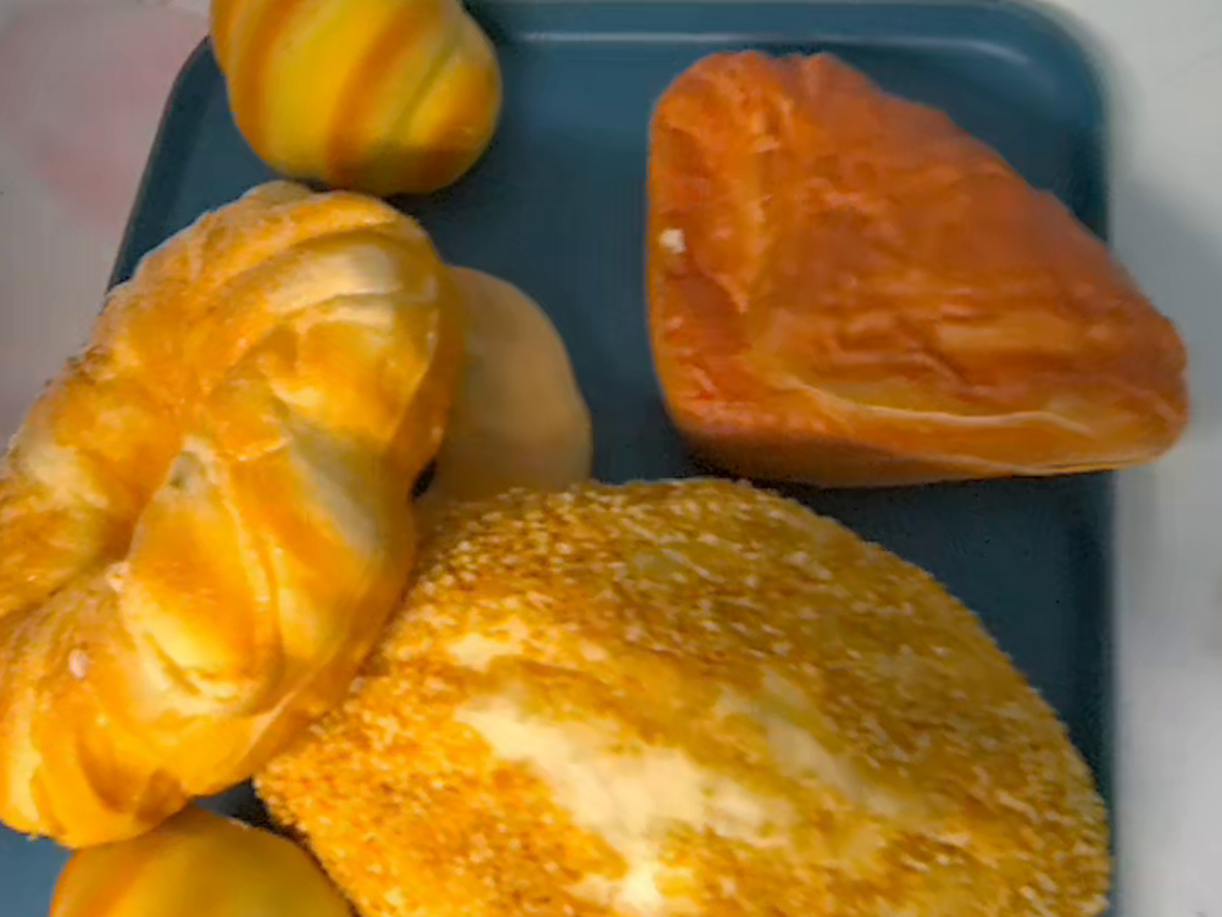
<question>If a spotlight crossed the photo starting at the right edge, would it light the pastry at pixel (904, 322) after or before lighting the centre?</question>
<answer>before</answer>
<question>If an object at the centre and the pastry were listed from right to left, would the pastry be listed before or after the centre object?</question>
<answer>before</answer>
